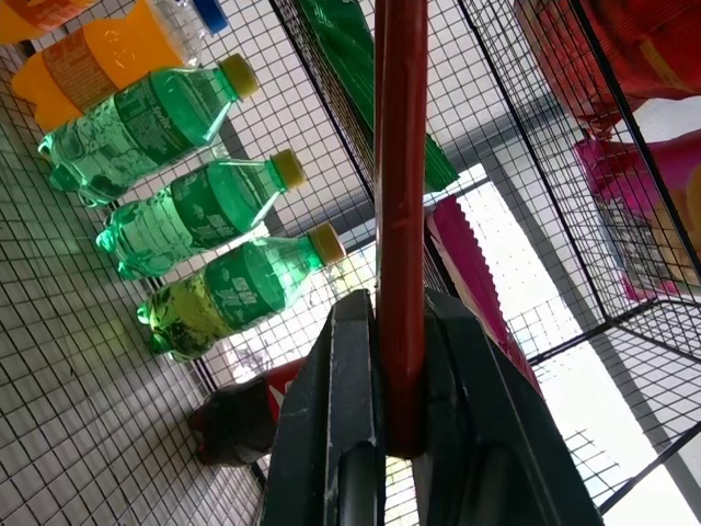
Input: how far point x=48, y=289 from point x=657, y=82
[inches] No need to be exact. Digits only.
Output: 14
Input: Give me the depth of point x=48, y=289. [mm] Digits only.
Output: 243
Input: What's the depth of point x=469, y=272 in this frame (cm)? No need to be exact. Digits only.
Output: 17
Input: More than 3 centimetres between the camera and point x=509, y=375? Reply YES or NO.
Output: YES
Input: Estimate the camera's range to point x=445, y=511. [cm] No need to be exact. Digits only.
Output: 6
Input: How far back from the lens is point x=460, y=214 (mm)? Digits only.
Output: 167
